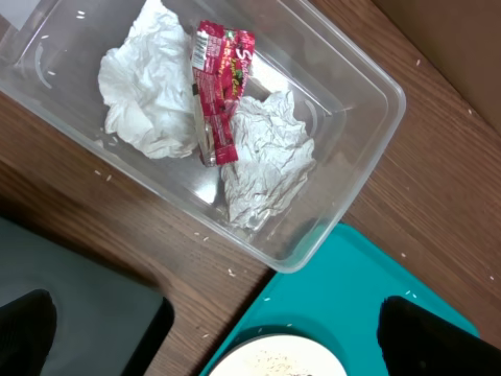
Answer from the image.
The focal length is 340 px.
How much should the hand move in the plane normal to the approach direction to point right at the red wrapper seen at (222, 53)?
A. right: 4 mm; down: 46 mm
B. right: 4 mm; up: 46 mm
B
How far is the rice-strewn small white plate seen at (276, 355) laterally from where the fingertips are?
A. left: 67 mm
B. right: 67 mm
B
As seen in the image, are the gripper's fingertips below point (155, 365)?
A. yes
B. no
B
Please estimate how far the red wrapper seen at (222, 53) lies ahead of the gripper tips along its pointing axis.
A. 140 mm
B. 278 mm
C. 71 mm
B
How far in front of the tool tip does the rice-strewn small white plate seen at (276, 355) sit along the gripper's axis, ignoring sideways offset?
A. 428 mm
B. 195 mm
B
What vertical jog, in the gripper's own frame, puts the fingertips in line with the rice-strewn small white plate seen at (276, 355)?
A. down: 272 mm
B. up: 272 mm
A
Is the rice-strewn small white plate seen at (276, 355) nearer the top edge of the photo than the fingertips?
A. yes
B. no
B
